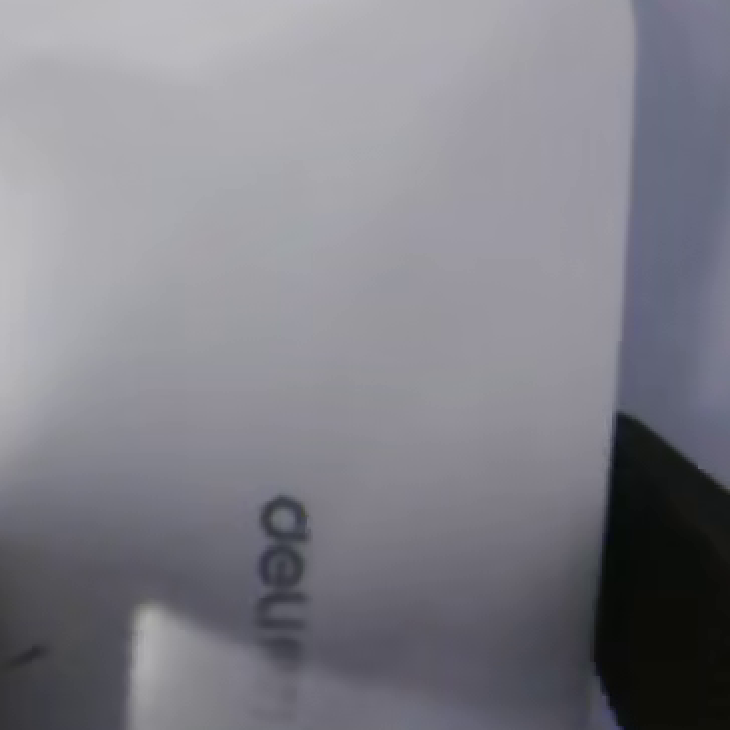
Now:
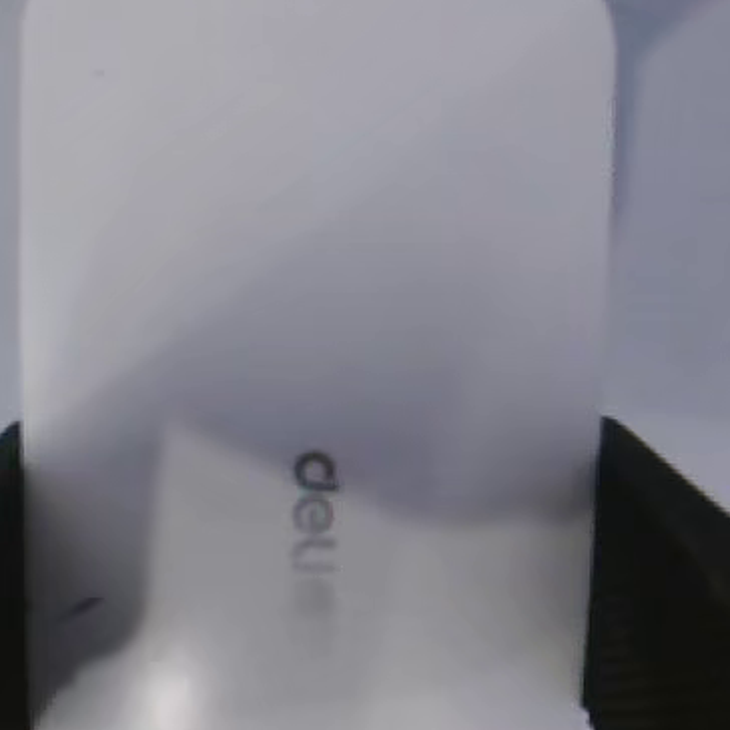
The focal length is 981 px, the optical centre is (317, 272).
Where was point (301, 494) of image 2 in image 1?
moved
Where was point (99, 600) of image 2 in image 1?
moved
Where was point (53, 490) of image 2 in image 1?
on the gripper
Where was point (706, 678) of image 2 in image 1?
on the gripper
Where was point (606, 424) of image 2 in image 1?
on the gripper
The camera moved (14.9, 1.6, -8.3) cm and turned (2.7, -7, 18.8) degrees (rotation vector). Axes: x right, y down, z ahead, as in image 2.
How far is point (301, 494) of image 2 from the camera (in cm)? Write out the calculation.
Same point in image 1: it moved, so can't triangulate
Depth by eye ≈ 10.7 cm
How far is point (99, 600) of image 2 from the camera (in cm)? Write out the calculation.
Same point in image 1: it moved, so can't triangulate
Depth by eye ≈ 10.6 cm
